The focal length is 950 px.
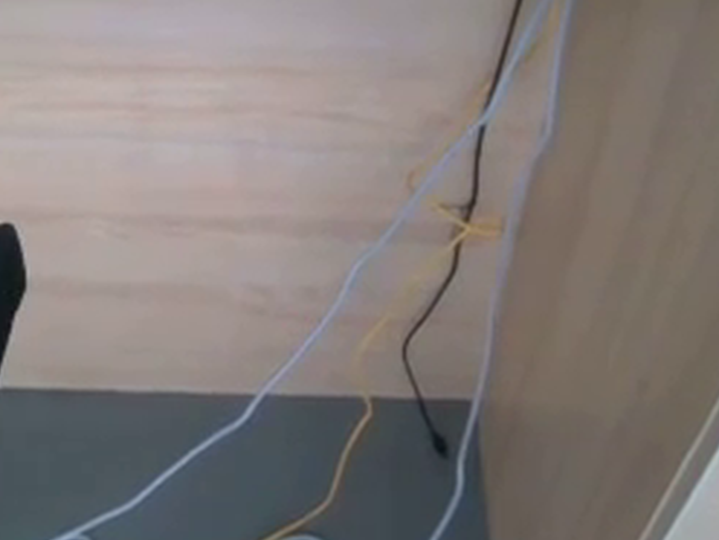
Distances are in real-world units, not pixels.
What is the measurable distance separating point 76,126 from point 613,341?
59.7 centimetres

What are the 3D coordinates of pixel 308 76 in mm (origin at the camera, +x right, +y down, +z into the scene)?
(-50, -193, 993)

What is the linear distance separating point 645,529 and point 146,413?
793mm

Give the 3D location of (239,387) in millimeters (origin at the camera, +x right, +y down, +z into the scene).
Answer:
(-164, 162, 1343)

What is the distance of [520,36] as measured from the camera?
3.099ft

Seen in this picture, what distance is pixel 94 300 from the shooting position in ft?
4.014

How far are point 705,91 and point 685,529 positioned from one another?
0.942 ft

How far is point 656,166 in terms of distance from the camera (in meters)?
0.704

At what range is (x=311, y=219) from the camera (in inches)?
44.36

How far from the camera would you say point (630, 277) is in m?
0.753

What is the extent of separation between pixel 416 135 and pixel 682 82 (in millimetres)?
406

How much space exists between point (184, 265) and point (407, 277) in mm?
269

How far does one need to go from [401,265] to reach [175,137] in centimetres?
30.9

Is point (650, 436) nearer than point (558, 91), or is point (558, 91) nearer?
point (650, 436)

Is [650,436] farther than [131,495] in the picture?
No

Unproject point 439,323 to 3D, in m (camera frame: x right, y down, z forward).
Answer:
(0.101, 0.069, 1.241)

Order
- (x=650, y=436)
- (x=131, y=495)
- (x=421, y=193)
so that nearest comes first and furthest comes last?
(x=650, y=436) < (x=421, y=193) < (x=131, y=495)

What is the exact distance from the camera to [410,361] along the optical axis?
4.239 feet

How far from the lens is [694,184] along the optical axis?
2.086 ft

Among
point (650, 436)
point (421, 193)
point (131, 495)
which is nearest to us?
point (650, 436)

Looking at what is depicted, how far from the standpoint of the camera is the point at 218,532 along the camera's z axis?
1.210 metres

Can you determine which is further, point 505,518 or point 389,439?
point 389,439

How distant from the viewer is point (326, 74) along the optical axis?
99.0 centimetres
